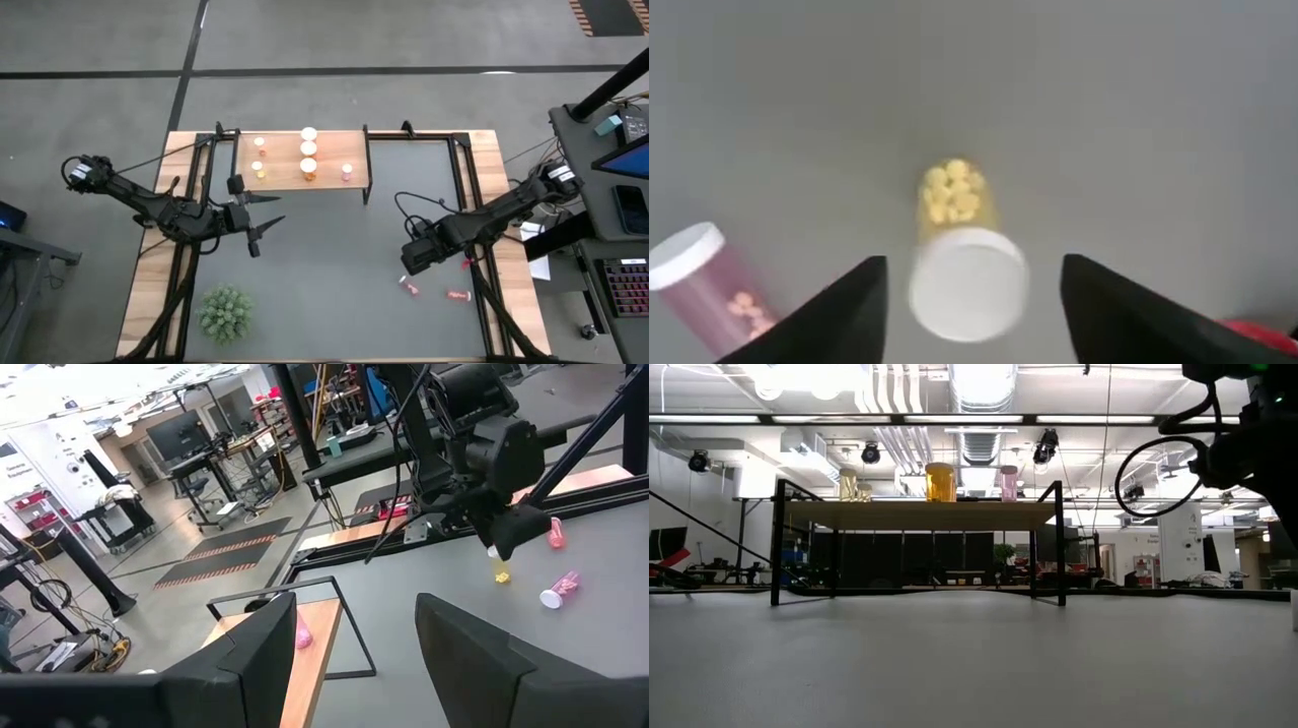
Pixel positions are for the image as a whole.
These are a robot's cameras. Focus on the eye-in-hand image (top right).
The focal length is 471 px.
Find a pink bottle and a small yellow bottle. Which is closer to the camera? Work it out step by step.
Pink bottle: at (708, 281), depth: about 14.6 cm
Small yellow bottle: at (963, 250), depth: about 8.8 cm
Depths: 8.8 < 14.6
Answer: small yellow bottle
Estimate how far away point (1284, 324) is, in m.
0.161
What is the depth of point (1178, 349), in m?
0.067
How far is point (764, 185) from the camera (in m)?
0.156
